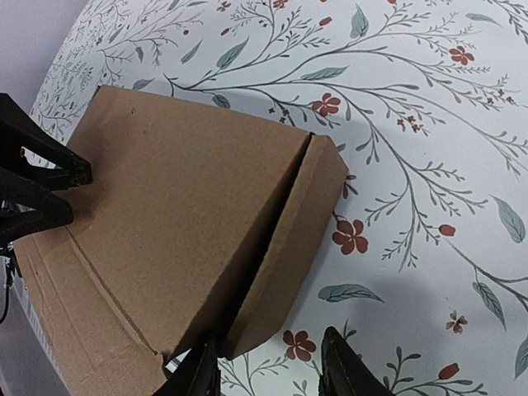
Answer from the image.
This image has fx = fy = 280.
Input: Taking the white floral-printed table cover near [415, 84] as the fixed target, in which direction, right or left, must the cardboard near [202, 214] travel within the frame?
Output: right
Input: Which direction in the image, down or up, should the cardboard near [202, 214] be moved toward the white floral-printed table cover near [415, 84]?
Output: up
